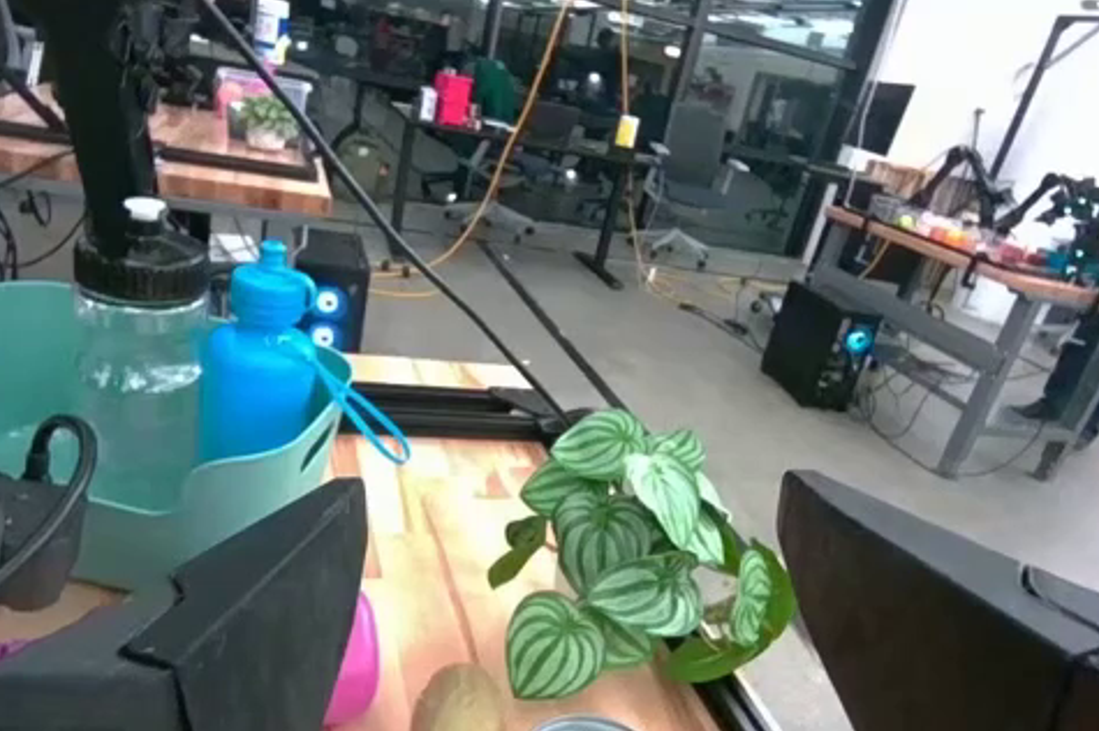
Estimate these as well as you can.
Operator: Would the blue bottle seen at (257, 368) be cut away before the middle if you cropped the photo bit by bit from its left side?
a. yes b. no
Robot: a. yes
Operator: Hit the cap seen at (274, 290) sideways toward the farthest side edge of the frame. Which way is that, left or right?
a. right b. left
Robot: a. right
